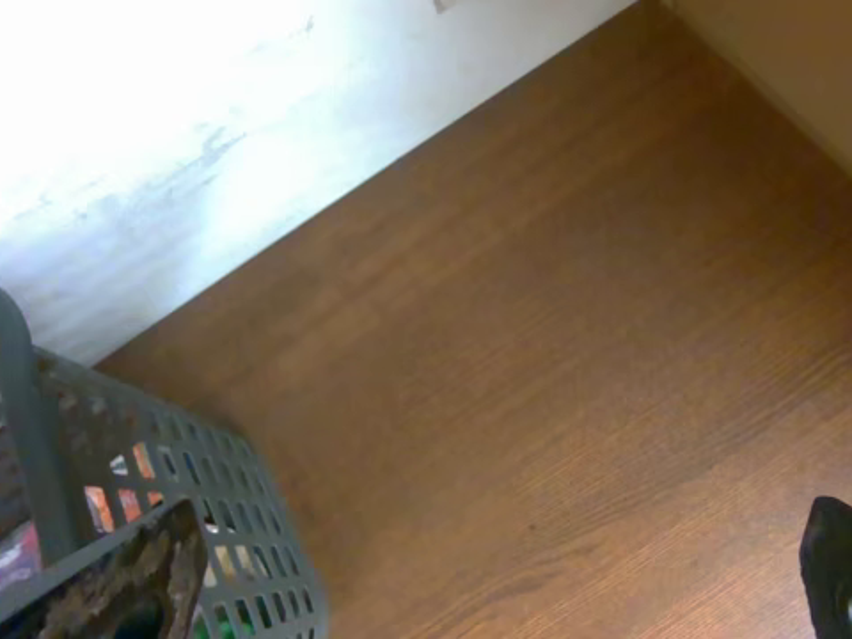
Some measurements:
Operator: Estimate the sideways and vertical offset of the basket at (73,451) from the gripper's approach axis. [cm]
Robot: Go 21.8cm left and 10.9cm down.
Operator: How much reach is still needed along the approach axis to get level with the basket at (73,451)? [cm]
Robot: Close to 15.8cm.
